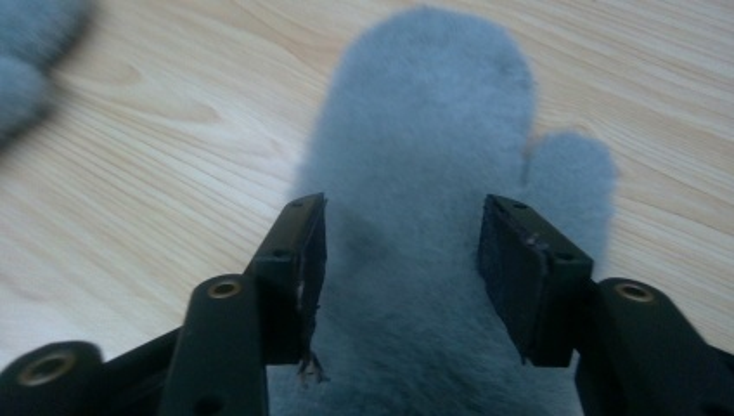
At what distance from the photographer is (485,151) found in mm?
118

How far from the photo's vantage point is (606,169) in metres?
0.155

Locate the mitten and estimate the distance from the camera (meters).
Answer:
[424, 130], 0.123 meters

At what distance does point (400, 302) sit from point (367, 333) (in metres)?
0.012

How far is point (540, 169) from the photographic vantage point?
4.67 inches

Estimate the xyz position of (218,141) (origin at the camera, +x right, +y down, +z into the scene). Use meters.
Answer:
(-0.064, -0.029, 0.164)

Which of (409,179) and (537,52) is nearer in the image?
(409,179)

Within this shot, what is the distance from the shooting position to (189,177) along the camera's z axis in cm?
15.6

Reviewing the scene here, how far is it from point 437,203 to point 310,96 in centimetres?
9.6

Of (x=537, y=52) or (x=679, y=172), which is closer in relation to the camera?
(x=679, y=172)

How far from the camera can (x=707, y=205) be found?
0.151m

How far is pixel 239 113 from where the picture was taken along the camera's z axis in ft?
0.558

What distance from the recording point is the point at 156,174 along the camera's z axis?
0.156 meters

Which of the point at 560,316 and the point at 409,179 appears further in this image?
the point at 409,179

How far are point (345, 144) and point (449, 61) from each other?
0.051 metres

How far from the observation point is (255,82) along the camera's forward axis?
0.178m

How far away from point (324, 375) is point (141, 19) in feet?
0.679

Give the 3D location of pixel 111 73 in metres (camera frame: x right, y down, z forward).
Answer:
(-0.123, -0.065, 0.180)
